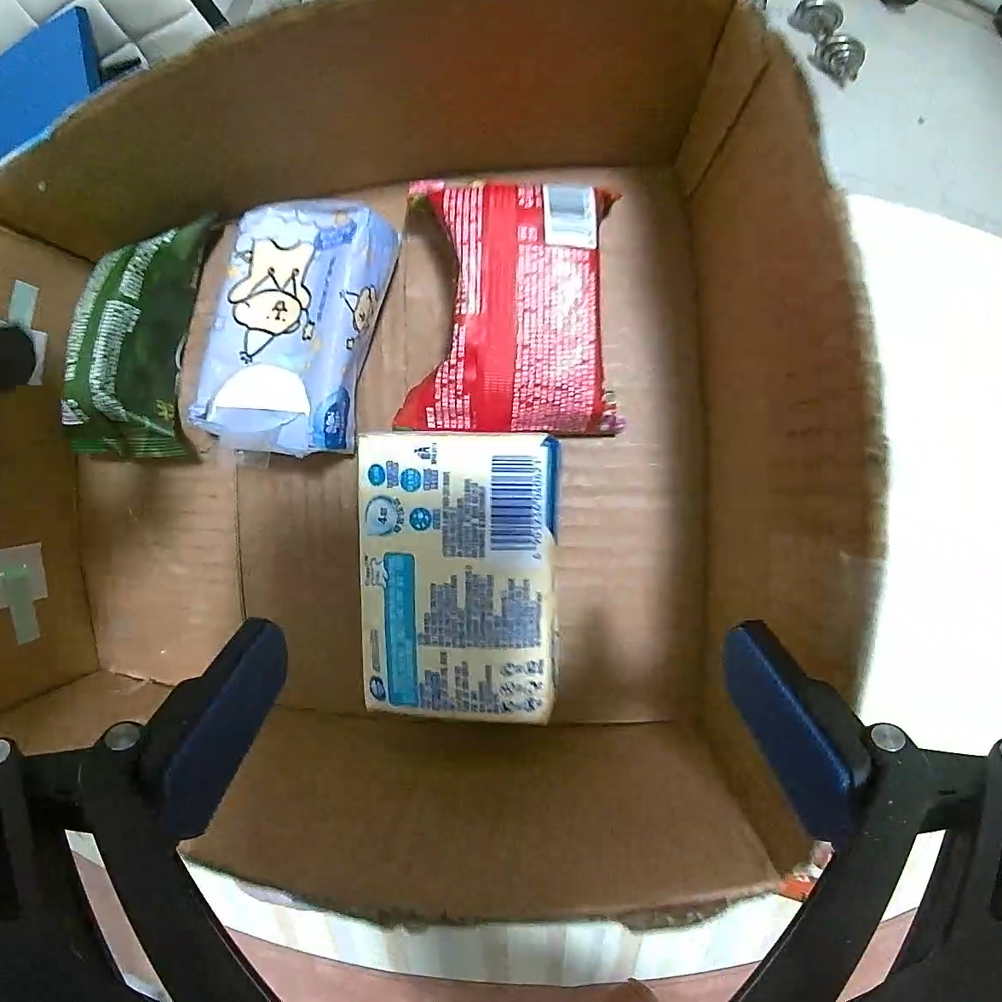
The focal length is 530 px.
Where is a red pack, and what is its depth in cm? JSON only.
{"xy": [523, 313], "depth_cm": 17.8}
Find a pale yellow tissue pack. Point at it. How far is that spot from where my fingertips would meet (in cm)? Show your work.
Where the fingertips would meet: pixel (506, 614), depth ~ 12.9 cm
Pale yellow tissue pack: pixel (459, 575), depth ~ 17.2 cm
Ahead = object depth - fingertip depth = 17.2 - 12.9 = 4.3 cm
Right of the fingertips ~ -1.5 cm
Down from the fingertips ~ -0.1 cm
Straight-line distance = sqrt(ahead**2 + right**2 + down**2) = sqrt(4.3**2 + (-1.5)**2 + (-0.1)**2) = 4.6 cm
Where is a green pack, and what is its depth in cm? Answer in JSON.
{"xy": [123, 346], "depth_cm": 18.2}
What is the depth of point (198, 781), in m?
0.06
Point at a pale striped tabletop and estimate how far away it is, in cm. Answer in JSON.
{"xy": [941, 405], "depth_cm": 16.0}
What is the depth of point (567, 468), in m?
0.21
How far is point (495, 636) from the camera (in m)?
0.17
